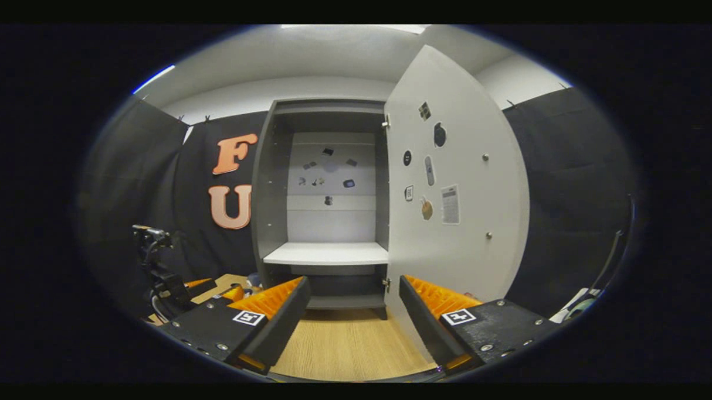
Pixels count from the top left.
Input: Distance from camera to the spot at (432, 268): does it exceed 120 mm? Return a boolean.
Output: true
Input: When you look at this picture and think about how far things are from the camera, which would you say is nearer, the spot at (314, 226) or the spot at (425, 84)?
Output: spot at (425, 84)
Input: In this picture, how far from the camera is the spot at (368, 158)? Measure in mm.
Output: 860
